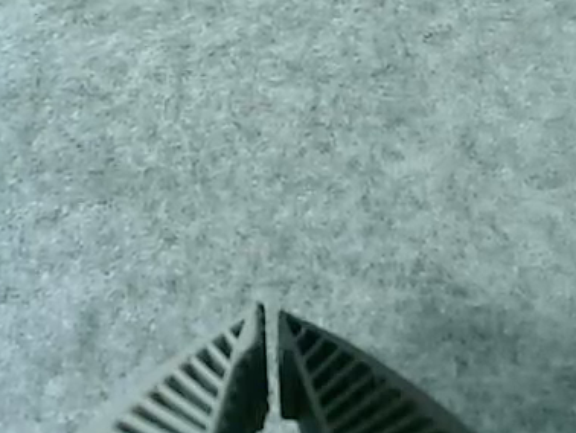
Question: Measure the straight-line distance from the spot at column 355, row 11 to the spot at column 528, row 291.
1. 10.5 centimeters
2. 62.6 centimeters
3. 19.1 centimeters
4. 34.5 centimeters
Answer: 1

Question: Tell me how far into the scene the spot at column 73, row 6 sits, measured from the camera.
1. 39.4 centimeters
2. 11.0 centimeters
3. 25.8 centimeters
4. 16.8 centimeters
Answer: 3

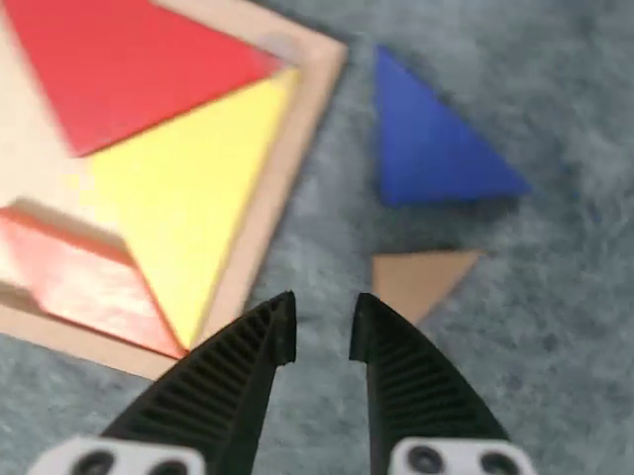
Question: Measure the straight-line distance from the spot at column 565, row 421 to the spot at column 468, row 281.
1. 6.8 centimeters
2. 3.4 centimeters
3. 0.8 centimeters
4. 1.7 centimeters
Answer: 1

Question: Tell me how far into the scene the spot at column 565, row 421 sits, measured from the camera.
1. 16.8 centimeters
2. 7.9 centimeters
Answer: 1

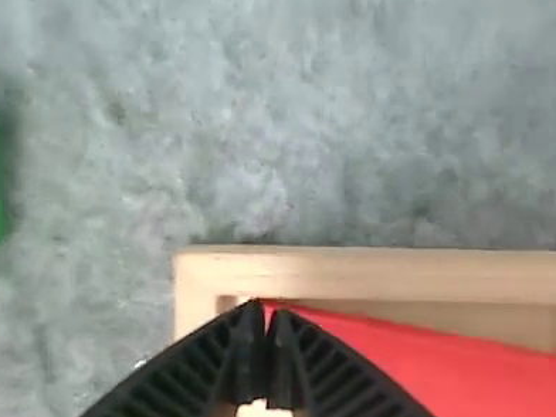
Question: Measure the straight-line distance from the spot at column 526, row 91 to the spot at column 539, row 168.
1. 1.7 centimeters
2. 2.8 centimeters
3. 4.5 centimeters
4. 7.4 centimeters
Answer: 1

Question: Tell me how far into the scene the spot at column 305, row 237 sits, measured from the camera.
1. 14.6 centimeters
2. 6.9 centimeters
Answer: 1

